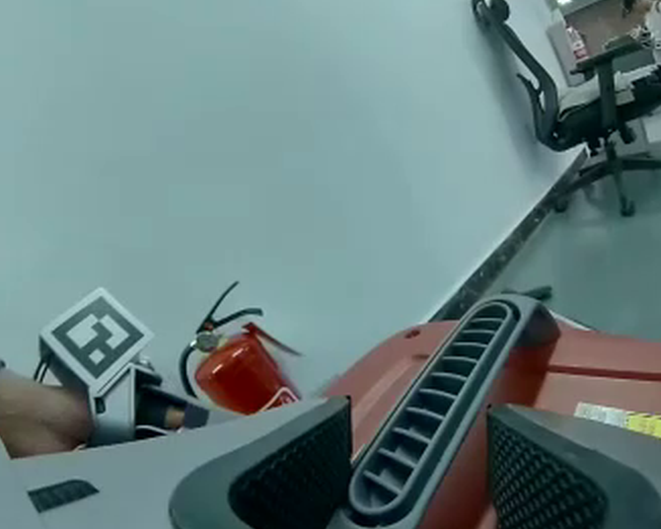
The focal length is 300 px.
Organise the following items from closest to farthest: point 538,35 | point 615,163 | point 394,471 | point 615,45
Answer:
point 394,471 < point 615,45 < point 615,163 < point 538,35

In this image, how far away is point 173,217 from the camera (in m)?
0.58

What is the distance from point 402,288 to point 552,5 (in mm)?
2439

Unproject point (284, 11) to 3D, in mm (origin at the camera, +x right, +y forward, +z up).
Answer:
(-155, 676, 648)

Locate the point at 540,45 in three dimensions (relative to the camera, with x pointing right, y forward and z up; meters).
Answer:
(1.292, 1.417, 1.473)

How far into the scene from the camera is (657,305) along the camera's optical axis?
0.47m

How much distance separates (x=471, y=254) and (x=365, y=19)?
844 mm

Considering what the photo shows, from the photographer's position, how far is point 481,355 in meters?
0.11

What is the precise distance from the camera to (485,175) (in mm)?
1020

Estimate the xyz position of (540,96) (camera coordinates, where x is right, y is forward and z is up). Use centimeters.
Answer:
(90.4, 104.5, 77.4)

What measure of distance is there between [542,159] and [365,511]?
170.7 cm

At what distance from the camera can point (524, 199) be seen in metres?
1.15

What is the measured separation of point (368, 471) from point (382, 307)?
0.70 m

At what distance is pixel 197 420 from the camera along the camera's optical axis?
0.729 ft

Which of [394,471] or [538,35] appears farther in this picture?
[538,35]

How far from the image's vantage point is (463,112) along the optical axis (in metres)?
0.97

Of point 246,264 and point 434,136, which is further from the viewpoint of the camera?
point 434,136

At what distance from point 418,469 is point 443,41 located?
1.31 meters

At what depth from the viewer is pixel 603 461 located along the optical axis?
0.04 metres

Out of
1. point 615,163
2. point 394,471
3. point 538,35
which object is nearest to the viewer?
point 394,471

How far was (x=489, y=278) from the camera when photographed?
98.0 cm

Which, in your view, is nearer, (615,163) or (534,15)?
(615,163)

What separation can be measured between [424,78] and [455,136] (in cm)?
22.9
